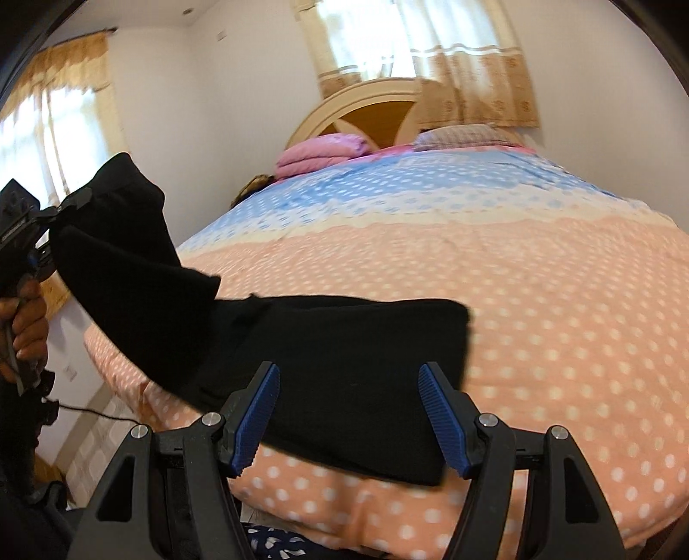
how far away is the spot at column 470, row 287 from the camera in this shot Somewhere near 9.5 in.
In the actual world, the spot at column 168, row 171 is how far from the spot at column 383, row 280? Estimated: 83.9 in.
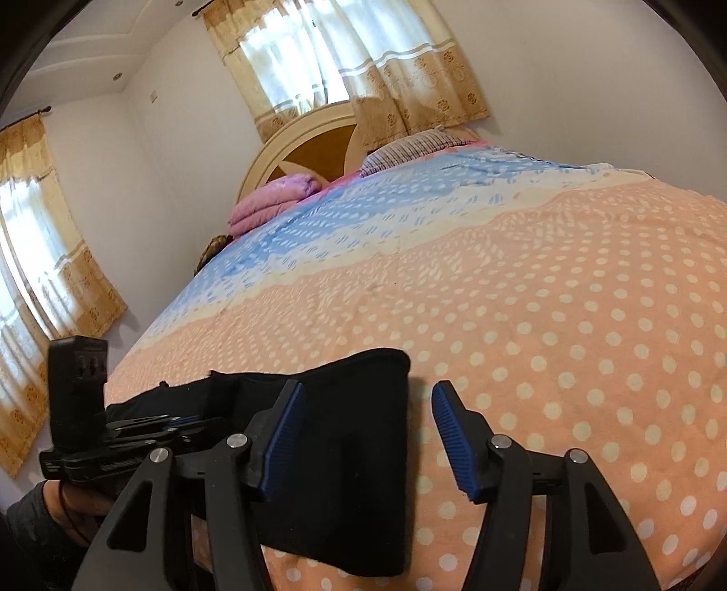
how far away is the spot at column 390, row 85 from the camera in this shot Somewhere near 51.4 in.
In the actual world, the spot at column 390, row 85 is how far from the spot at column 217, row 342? Estimated: 69.3 in.
